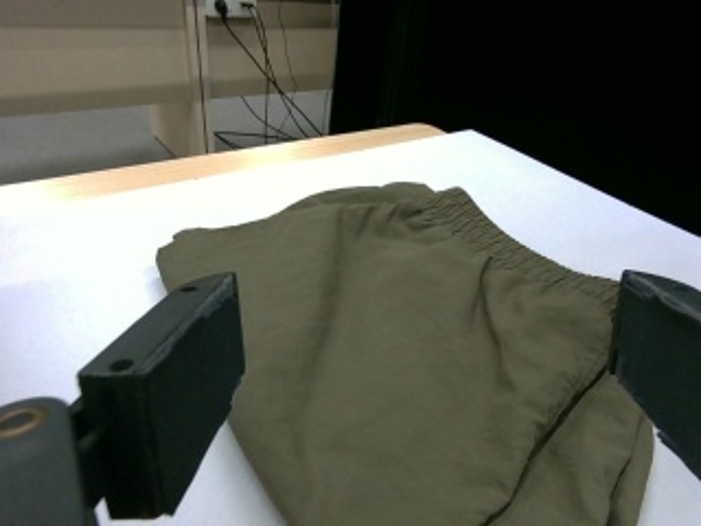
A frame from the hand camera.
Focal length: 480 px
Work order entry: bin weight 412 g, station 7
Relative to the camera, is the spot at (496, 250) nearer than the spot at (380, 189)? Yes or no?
yes
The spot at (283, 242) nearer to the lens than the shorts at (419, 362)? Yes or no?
no
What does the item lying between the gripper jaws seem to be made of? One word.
Fabric
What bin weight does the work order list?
The work order lists a bin weight of 412 g.
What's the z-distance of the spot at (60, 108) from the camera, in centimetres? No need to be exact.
150 centimetres
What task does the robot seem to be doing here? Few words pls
Picking up or folding clothing
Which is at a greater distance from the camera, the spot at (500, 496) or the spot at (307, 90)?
the spot at (307, 90)
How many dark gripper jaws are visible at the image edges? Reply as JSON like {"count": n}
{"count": 2}
